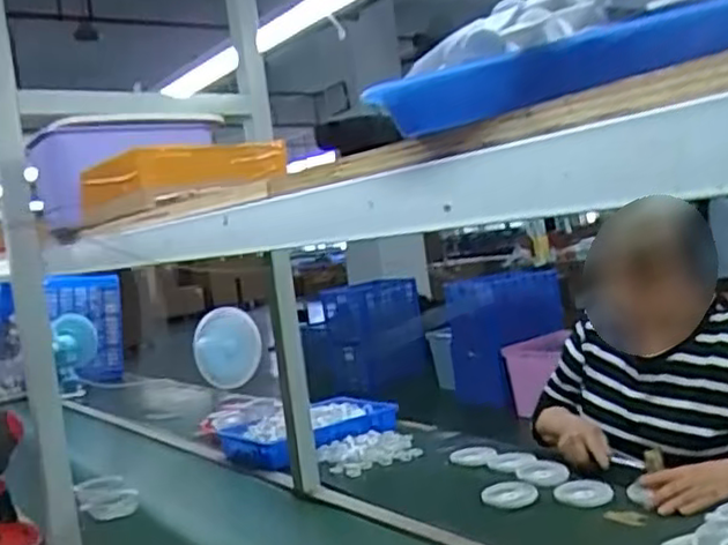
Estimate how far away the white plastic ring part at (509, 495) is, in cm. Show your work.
Endpoints: (480, 495), (539, 495)
Actual size: about 9.8 cm
Size in the image = 539 - 480 = 59 px
Focal length: about 770 px
Depth = focal length * actual size / size in the image = 770 * 9.8 / 59 = 127.9 cm
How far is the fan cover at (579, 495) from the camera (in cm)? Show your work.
Endpoints: (553, 493), (614, 493)
Actual size: about 10.0 cm
Size in the image = 614 - 553 = 61 px
Depth = focal length * actual size / size in the image = 770 * 10.0 / 61 = 126.2 cm
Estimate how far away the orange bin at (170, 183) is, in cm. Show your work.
Endpoints: (80, 198), (284, 142)
Actual size: about 26.2 cm
Size in the image = sqrt((284 - 80)^2 + (198 - 142)^2) = 212 px
Depth = focal length * actual size / size in the image = 770 * 26.2 / 212 = 95.2 cm
